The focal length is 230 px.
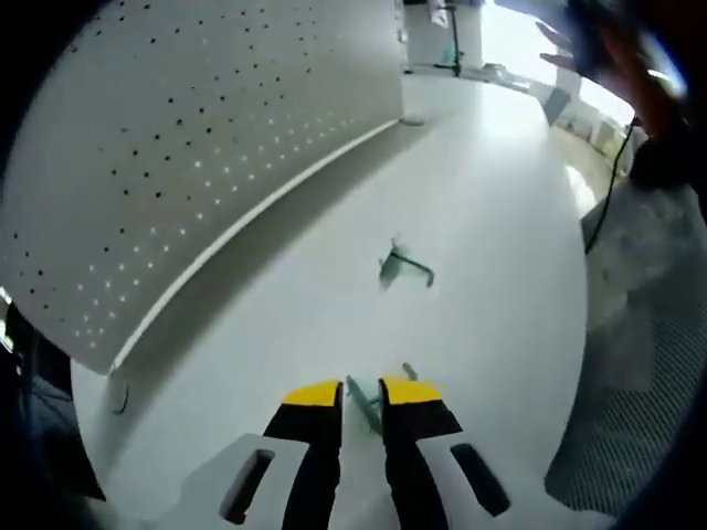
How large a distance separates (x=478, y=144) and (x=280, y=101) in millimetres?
345

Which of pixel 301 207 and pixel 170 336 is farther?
pixel 301 207

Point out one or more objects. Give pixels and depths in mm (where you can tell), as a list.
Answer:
- white pegboard [188, 144]: 160 mm
- white table [497, 221]: 218 mm
- black cable [607, 200]
- grey mat [652, 331]

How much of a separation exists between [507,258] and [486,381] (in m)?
0.116

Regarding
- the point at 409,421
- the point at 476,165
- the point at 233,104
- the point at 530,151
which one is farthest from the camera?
the point at 530,151

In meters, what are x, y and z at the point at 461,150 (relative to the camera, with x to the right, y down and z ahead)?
(0.174, -0.200, 0.328)

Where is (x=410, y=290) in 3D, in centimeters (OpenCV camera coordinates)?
(4.2, 1.6, 18.1)

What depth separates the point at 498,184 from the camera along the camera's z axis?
259 millimetres

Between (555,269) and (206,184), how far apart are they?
1.200 ft

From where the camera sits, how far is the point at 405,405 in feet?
0.243

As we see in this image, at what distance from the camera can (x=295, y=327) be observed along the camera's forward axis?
0.174 m

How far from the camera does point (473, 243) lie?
0.665 feet

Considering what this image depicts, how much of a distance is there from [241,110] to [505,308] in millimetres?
316

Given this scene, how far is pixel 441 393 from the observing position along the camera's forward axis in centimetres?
13.0

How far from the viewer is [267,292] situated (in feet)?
0.650

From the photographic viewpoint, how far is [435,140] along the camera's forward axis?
36.1 centimetres

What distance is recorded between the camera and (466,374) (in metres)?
0.134
